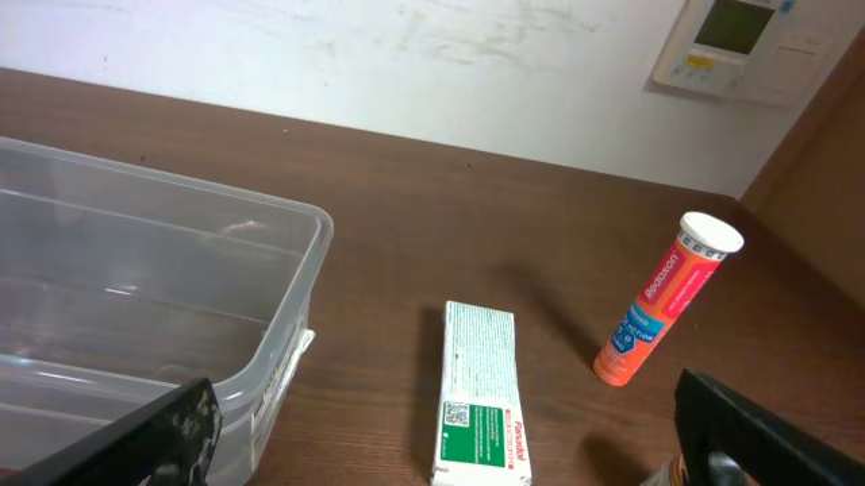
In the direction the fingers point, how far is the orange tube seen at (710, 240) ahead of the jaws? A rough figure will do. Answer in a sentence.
Moving straight along its axis, the tool tip reaches the level of the orange tube seen at (710, 240) after 6 in.

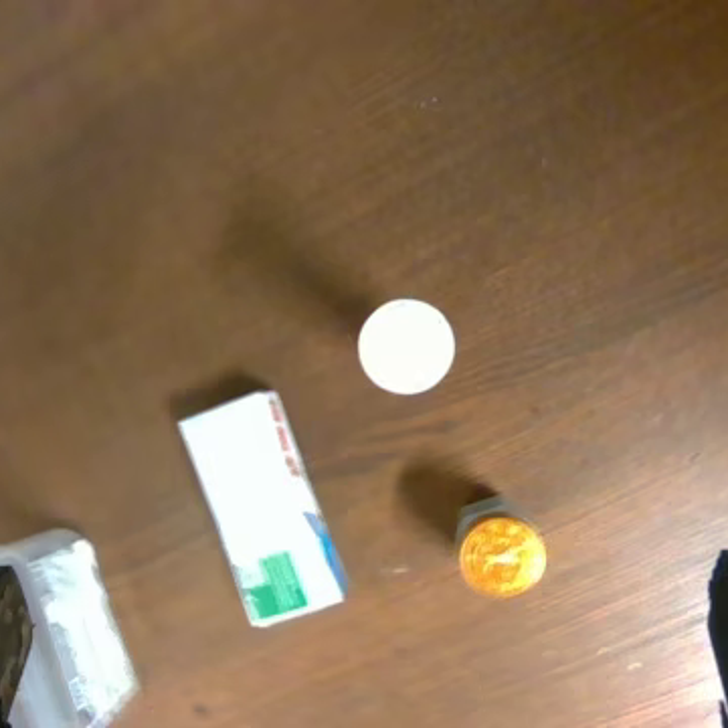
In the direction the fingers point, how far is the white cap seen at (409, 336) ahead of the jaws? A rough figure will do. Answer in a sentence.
Moving straight along its axis, the tool tip reaches the level of the white cap seen at (409, 336) after 6 in.

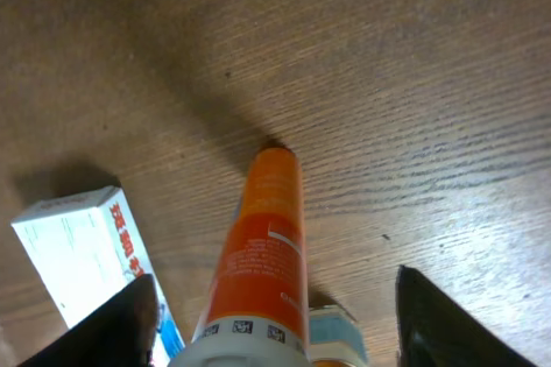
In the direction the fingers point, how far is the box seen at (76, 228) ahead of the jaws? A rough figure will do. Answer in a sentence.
Moving straight along its axis, the tool tip reaches the level of the box seen at (76, 228) after 3 in.

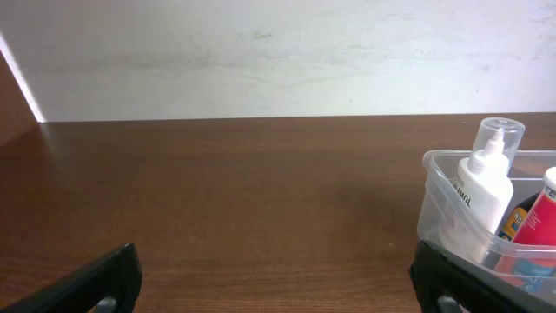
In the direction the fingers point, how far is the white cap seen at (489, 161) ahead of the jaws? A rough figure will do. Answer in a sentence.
Moving straight along its axis, the tool tip reaches the level of the white cap seen at (489, 161) after 6 in.

